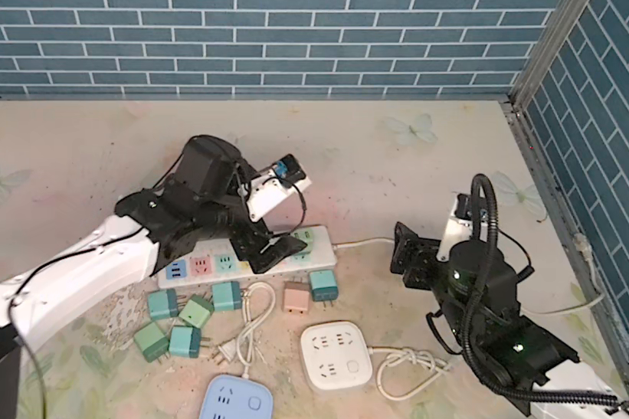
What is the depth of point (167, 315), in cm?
90.8
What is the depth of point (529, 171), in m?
1.14
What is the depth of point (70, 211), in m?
1.05
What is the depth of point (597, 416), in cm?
52.2
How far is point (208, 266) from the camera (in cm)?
94.3
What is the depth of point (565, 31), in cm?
111.9
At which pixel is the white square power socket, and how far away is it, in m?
(336, 353), 0.857 m
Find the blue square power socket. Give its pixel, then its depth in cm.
(234, 417), 79.6 cm
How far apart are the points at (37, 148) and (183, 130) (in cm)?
30.0
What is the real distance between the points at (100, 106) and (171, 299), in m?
0.50
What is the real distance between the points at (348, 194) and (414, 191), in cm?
12.9
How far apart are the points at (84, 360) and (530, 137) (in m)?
1.02
